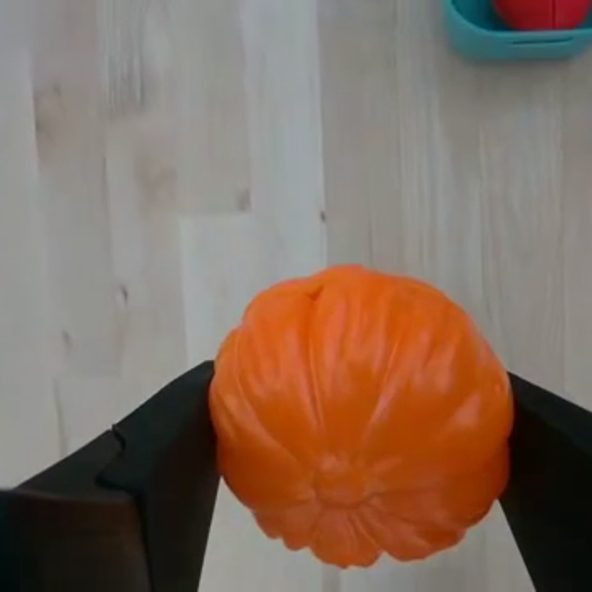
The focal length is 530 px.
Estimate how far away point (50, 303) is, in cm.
34.7
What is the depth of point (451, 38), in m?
0.299
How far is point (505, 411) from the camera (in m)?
0.081
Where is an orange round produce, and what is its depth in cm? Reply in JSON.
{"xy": [357, 418], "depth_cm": 7.2}
